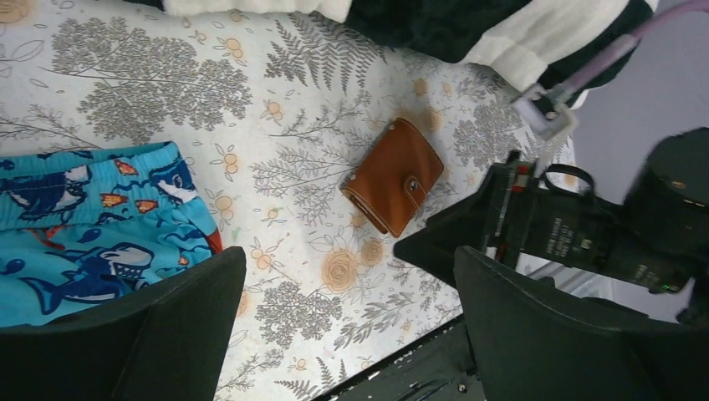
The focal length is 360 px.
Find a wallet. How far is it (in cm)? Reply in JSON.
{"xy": [400, 170], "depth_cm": 36.9}
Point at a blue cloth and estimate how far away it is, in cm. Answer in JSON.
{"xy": [107, 223], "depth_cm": 22.6}
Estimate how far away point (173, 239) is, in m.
0.247
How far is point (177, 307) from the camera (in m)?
0.091
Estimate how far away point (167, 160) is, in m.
0.237
